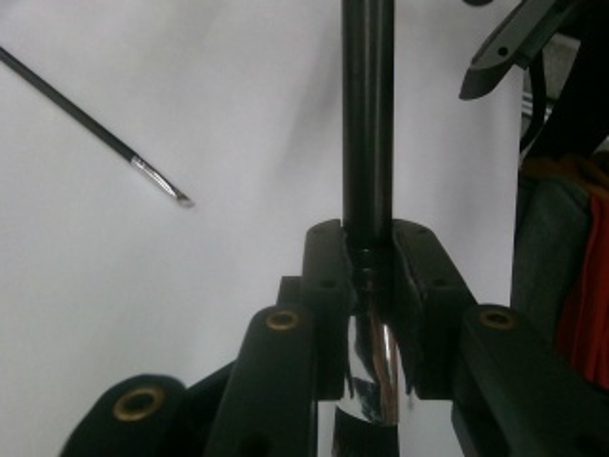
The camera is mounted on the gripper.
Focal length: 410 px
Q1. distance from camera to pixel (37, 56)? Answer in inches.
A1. I'd say 9.2 in.

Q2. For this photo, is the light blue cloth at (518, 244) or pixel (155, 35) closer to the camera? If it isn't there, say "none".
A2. none

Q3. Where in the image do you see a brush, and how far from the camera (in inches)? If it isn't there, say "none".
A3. (366, 115), 3.1 in

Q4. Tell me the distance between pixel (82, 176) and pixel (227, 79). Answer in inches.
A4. 3.8 in or so.

